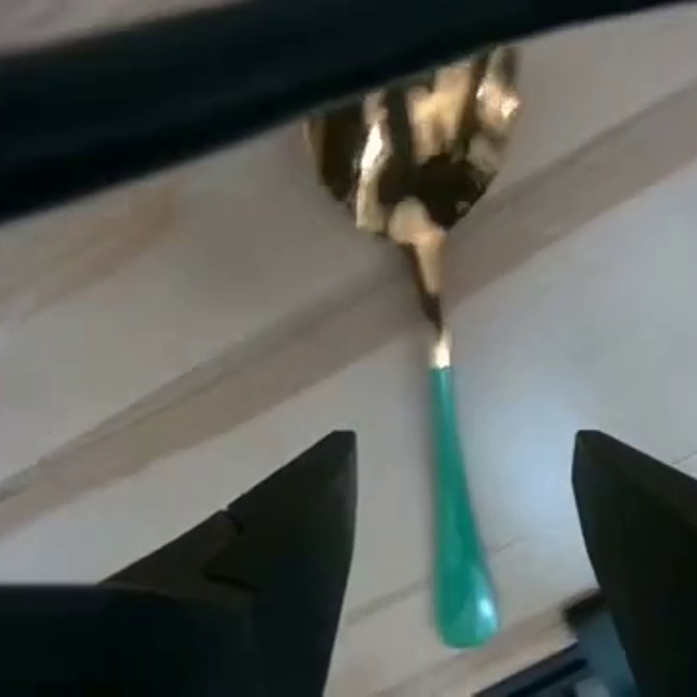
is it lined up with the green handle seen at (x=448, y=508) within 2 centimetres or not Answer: no
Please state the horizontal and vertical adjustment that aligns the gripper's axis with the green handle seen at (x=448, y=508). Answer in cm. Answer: 0.2 to the left, 3.3 down
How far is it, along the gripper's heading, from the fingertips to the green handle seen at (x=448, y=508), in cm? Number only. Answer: 3.6
